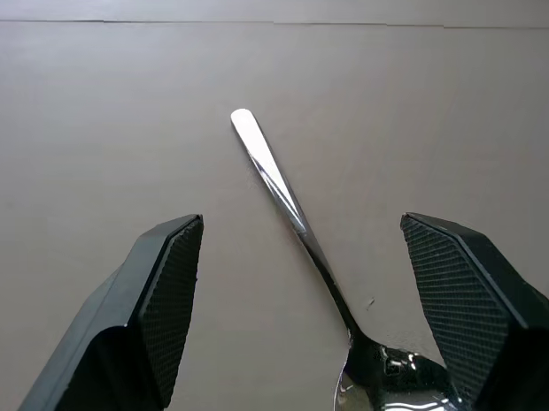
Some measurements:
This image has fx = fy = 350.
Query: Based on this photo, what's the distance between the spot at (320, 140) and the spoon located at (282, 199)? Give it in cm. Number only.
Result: 4.1
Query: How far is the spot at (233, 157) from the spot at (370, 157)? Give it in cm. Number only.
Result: 6.7
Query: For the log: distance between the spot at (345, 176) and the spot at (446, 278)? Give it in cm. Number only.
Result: 9.0
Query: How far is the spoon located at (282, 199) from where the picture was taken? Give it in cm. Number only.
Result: 15.9
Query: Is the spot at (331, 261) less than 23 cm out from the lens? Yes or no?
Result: Yes
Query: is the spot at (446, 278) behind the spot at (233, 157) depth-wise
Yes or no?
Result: No
